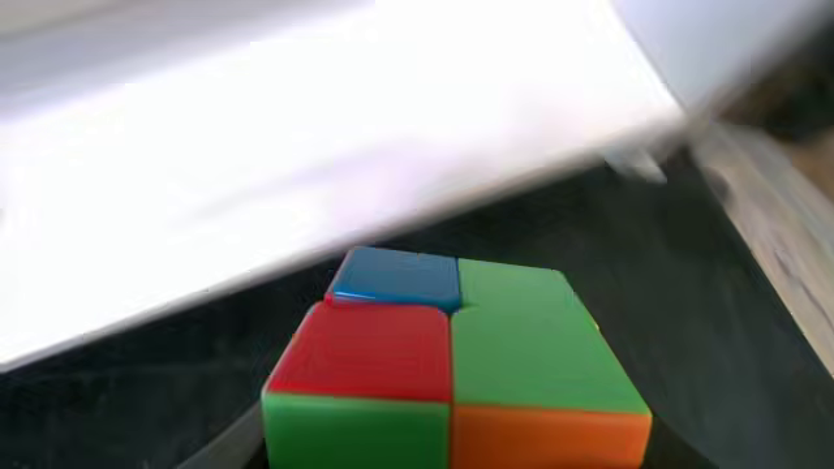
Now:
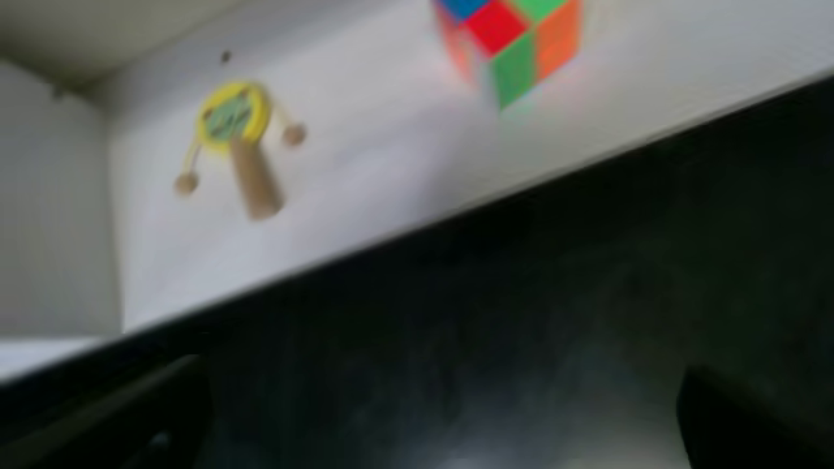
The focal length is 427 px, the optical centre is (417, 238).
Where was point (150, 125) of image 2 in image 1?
out of view
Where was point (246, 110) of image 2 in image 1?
out of view
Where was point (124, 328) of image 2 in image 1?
out of view
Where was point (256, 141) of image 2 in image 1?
out of view
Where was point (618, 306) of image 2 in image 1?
hidden
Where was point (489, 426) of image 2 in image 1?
out of view
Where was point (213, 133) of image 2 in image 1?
out of view
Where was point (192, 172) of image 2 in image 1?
out of view
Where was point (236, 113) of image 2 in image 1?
out of view
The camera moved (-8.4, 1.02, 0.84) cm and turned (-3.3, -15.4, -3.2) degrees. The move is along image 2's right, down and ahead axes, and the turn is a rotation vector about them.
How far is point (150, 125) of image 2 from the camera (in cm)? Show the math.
In image 1: out of view, so can't triangulate
Depth by eye ~ 34.0 cm
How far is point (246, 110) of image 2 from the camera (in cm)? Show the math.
In image 1: out of view, so can't triangulate
Depth by eye ~ 32.0 cm
